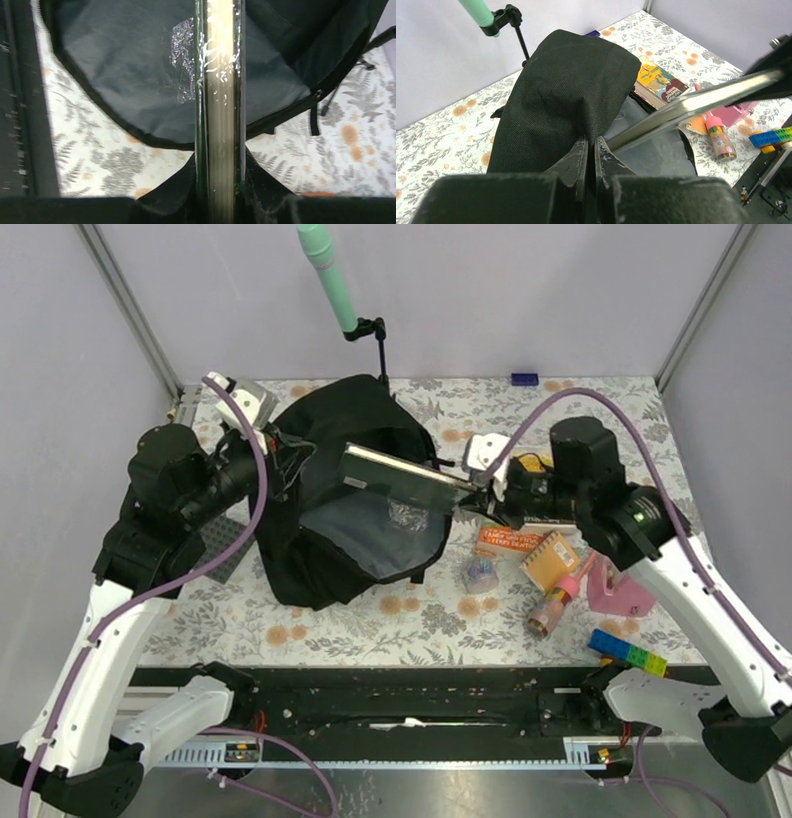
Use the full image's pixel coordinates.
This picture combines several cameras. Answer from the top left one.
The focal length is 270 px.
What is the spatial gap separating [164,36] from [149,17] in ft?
0.07

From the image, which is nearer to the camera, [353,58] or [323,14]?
[353,58]

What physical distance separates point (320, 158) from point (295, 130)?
0.238ft

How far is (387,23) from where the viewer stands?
0.58 metres

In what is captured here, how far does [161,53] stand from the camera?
0.25 m

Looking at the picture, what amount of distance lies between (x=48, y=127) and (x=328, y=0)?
1.337 ft

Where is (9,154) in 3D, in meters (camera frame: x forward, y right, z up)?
(0.399, -0.262, -0.060)

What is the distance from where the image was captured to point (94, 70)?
0.24 meters

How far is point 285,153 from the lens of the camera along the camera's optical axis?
48.3 centimetres

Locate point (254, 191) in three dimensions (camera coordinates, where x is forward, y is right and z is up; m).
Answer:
(0.078, 0.017, -0.023)

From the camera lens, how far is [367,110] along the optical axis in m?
0.55

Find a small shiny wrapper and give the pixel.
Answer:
[183,56]

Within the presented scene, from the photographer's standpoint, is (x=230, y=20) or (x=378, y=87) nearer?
(x=230, y=20)

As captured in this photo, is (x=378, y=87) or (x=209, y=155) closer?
(x=209, y=155)

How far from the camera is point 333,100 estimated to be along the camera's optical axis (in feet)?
1.75

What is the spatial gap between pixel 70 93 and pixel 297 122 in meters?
0.40

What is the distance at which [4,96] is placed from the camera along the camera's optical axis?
41.7 centimetres

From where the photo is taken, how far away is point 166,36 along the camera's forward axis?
0.839 feet
